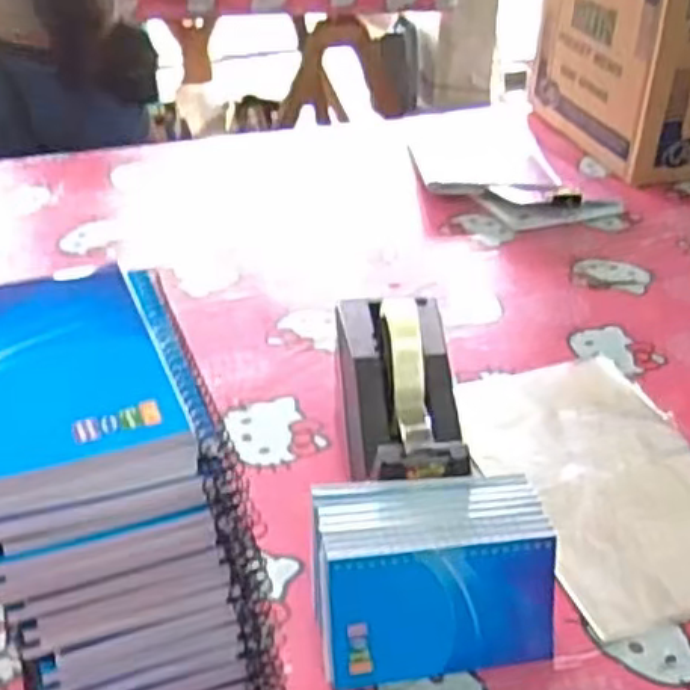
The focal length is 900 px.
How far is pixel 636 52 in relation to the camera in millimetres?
1056

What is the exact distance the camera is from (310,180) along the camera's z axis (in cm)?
111.1

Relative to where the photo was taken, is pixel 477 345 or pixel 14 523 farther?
pixel 477 345

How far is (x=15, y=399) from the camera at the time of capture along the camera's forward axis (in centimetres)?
34.7

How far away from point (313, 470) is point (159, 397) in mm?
331

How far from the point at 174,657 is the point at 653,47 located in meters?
0.901

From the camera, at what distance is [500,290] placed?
885mm

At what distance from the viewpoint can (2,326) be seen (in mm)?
385

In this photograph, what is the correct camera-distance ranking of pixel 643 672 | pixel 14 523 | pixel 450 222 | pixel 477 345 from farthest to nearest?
1. pixel 450 222
2. pixel 477 345
3. pixel 643 672
4. pixel 14 523

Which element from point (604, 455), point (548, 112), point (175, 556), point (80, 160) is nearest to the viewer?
point (175, 556)

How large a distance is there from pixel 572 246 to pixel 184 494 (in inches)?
28.31

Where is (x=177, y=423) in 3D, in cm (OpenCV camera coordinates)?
(-6.1, 2.9, 33.7)

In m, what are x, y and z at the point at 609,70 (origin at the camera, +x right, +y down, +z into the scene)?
(0.335, -0.348, 1.123)

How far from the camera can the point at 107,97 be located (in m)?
1.699

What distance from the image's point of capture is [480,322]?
0.835 meters

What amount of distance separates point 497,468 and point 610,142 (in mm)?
618

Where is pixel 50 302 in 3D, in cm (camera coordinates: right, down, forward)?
(-12.6, -1.8, 40.2)

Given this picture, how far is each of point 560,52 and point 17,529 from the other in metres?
1.088

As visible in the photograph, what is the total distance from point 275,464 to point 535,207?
1.633ft

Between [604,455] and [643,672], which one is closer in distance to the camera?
[643,672]

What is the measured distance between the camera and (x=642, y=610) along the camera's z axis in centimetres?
55.9

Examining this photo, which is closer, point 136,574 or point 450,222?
point 136,574

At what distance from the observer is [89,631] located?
0.372 metres
